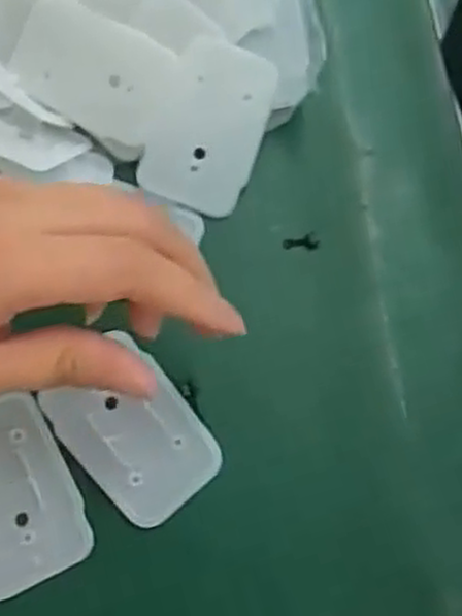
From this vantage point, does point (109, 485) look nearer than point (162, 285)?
No

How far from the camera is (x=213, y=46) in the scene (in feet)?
1.069

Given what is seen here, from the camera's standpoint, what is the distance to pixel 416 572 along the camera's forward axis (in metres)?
0.346

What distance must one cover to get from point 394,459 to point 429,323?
0.197 ft

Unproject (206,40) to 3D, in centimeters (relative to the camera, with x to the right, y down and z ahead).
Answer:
(-1.0, -10.9, 32.7)

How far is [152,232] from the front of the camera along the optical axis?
0.244m

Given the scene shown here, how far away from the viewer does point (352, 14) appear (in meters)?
0.370

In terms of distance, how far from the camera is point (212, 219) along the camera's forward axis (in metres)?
0.342

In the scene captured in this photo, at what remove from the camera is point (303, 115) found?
33.4 cm

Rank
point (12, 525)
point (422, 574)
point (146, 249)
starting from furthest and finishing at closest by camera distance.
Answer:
1. point (422, 574)
2. point (12, 525)
3. point (146, 249)

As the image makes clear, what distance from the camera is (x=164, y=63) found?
324 millimetres

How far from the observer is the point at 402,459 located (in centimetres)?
34.4

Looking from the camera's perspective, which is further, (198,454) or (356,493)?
(356,493)

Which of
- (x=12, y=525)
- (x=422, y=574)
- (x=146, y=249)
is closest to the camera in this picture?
(x=146, y=249)

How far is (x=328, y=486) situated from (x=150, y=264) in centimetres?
17.2

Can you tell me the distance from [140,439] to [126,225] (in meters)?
0.108

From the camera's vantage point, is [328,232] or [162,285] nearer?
[162,285]

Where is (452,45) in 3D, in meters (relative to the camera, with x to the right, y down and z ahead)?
(0.104, -0.123, 0.376)

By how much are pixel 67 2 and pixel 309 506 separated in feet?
0.799

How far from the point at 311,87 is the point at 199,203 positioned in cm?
6.7

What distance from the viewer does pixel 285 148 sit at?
33.7cm

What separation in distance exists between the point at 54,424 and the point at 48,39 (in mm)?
157

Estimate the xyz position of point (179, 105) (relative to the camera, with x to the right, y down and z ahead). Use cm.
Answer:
(-2.1, -8.3, 32.9)
